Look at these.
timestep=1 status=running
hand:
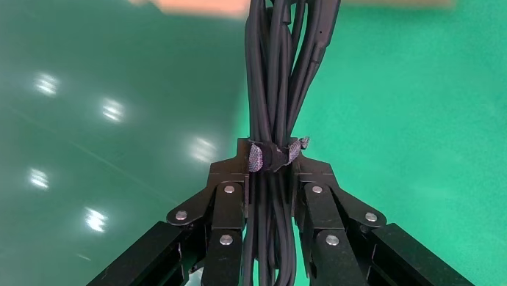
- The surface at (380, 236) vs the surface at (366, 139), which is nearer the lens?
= surface at (380, 236)
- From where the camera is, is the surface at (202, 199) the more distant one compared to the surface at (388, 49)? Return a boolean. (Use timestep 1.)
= false
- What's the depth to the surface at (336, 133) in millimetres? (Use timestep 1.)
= 353
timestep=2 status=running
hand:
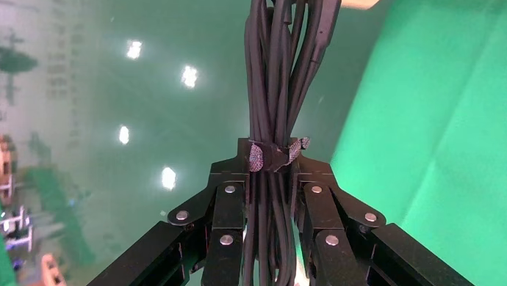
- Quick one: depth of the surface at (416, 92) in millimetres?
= 341
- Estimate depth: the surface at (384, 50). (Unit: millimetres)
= 360
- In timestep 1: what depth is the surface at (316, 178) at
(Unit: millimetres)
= 133
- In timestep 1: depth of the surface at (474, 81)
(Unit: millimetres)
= 320
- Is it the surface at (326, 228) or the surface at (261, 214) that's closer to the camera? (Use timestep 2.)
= surface at (326, 228)
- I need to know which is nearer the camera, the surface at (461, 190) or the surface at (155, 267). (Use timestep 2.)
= surface at (155, 267)
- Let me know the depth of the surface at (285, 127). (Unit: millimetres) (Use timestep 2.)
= 140
